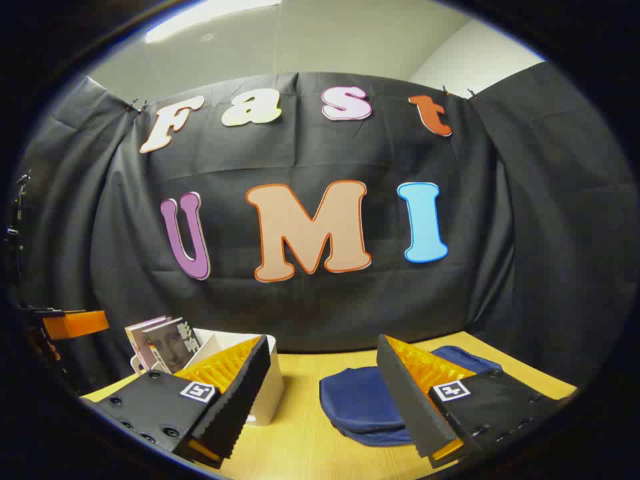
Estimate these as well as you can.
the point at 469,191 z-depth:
67.0 cm
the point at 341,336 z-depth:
63.1 cm
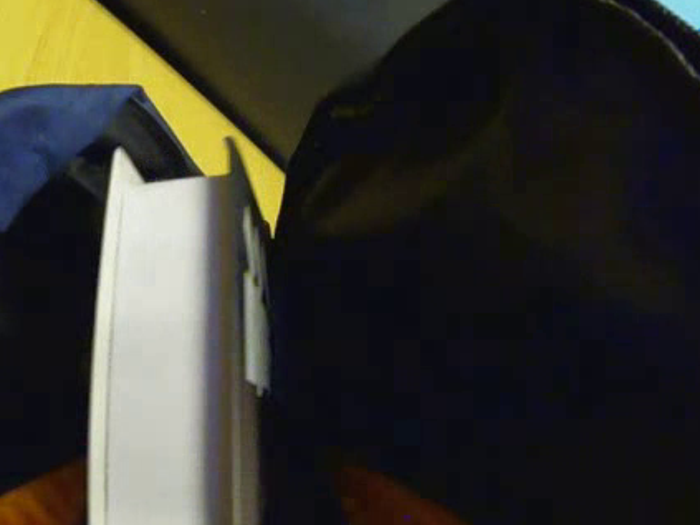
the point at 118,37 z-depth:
33.8 cm
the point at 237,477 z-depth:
8.3 cm
